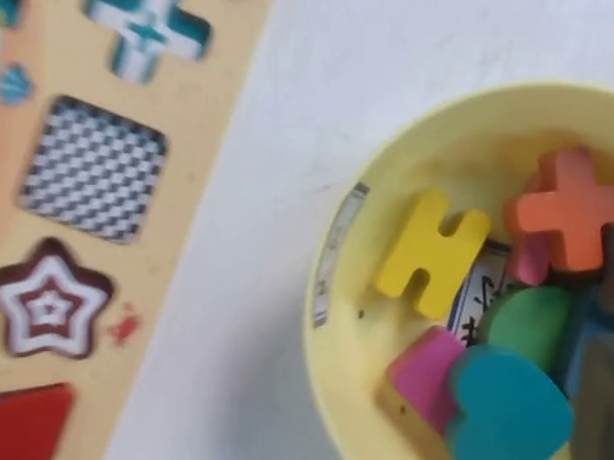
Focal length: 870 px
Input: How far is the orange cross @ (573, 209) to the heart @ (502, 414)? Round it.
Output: approx. 6 cm
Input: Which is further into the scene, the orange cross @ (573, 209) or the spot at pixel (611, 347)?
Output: the orange cross @ (573, 209)
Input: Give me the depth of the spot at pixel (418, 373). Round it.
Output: approx. 24 cm
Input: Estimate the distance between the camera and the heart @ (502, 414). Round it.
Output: approx. 23 cm
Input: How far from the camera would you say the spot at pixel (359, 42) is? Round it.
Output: approx. 25 cm
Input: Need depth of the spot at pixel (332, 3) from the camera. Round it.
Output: approx. 25 cm
